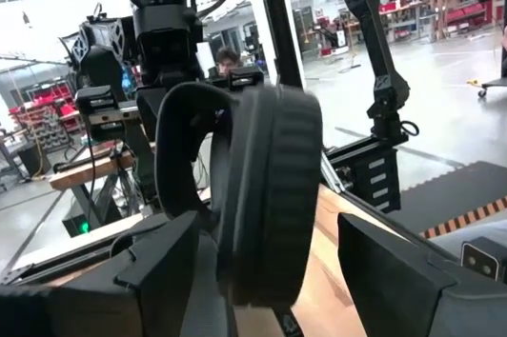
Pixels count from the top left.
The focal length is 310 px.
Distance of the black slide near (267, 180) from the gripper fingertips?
2.0 centimetres
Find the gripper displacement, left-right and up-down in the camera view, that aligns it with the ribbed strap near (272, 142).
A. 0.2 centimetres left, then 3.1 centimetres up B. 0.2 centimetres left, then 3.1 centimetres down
A.
